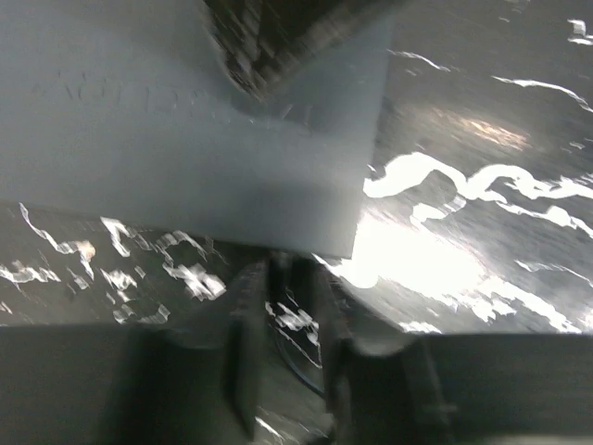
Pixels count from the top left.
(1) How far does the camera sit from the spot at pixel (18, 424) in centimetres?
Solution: 2.9 centimetres.
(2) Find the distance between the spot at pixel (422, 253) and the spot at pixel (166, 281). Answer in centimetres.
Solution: 11.4 centimetres.
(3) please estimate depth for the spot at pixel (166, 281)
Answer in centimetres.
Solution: 16.0 centimetres.
